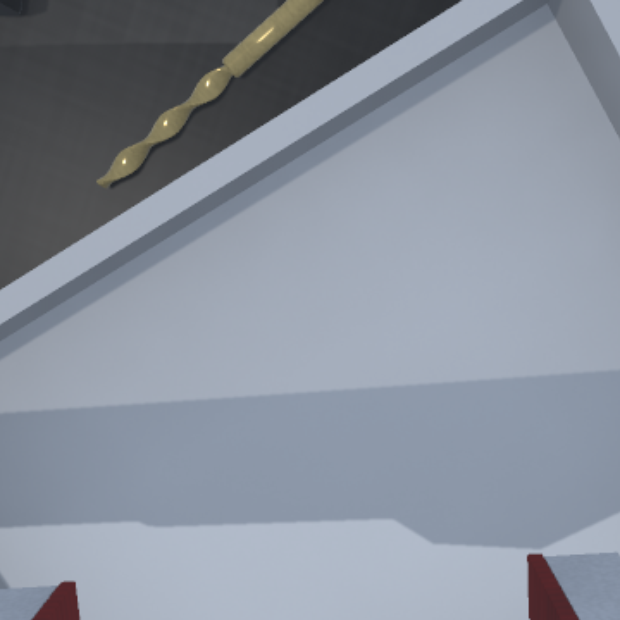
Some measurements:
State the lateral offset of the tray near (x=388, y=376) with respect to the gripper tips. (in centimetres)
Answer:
Around 1.4 cm right.
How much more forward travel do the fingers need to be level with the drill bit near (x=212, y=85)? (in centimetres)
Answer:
Approximately 4.2 cm.
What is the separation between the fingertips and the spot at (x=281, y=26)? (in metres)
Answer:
0.099 m, roughly.
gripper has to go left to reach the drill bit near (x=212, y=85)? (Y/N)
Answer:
Y.
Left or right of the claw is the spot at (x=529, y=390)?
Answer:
It's right for the spot at (x=529, y=390).
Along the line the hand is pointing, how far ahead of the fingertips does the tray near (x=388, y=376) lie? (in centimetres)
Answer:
4.0 cm ahead.
